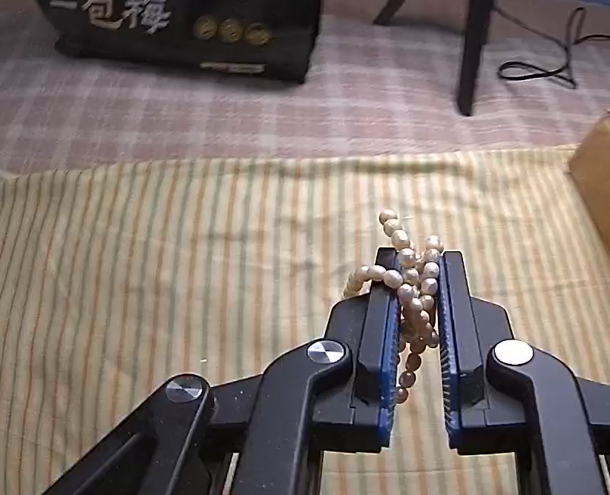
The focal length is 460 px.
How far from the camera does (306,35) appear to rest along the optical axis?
0.939ft

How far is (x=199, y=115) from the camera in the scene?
0.303m

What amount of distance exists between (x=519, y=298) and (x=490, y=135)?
135 millimetres

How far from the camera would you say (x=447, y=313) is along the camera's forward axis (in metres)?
0.095

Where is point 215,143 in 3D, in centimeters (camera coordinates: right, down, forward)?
(-6.0, -6.5, 29.2)

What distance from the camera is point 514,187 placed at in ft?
0.939

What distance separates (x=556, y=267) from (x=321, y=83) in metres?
0.216

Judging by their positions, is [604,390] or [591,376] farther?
[591,376]

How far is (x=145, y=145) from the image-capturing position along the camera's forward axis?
287 mm

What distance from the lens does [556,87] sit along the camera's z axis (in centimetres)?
35.1

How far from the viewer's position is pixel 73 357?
0.716 feet

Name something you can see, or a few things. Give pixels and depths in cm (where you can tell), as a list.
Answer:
- striped yellow cloth [117, 272]: 24.3 cm
- cream pearl necklace [411, 272]

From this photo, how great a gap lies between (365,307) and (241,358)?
0.456 ft

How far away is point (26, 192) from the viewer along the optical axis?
0.843ft

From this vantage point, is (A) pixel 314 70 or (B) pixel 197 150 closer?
(B) pixel 197 150

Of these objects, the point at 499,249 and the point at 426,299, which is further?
the point at 499,249

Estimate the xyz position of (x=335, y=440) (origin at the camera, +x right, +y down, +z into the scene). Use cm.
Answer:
(0.4, 3.5, 7.6)

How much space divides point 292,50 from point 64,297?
0.219m
